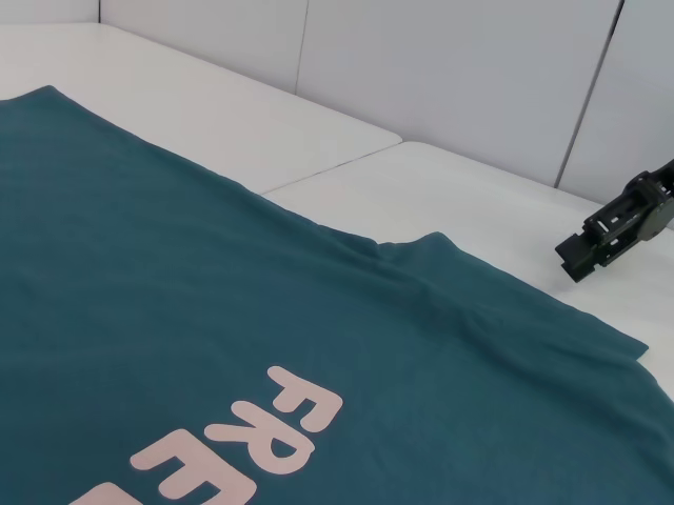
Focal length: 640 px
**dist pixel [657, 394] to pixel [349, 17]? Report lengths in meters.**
0.629 m

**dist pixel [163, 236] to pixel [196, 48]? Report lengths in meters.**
0.612 m

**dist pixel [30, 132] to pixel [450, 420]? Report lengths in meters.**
0.470 m

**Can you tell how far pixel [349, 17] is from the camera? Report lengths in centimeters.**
85.1 cm

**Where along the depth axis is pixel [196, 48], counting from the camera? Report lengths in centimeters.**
100.1 cm

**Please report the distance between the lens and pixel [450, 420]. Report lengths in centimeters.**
35.7 cm

